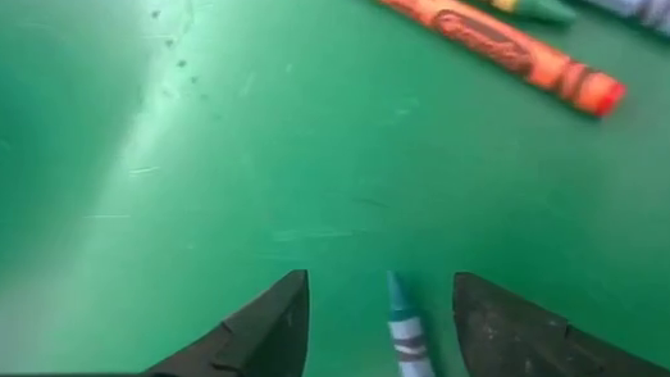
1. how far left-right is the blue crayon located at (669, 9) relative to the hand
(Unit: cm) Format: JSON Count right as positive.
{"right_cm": 6.1}
